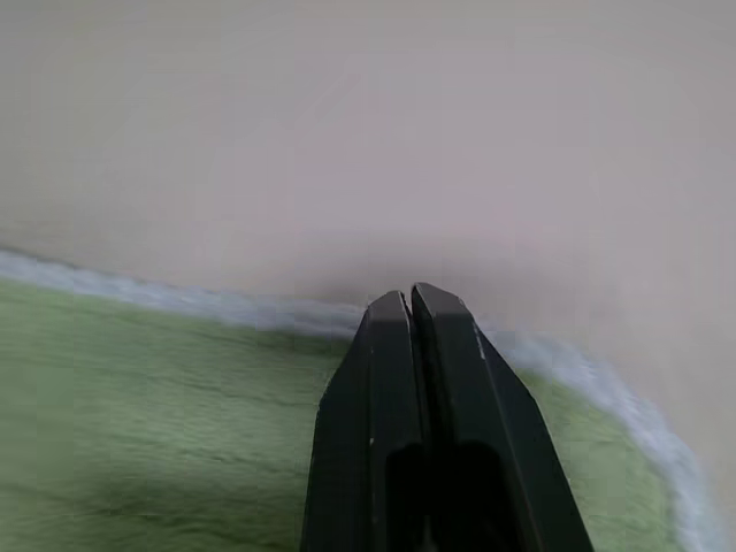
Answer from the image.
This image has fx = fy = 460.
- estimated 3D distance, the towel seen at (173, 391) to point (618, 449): 9.4 cm.
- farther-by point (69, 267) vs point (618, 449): 3.0 cm.
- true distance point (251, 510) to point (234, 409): 2.0 cm.
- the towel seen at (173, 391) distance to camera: 10.1 cm.
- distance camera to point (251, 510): 9.0 cm.
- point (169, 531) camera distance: 8.9 cm.
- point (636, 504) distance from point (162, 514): 9.2 cm.
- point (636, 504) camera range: 8.3 cm.
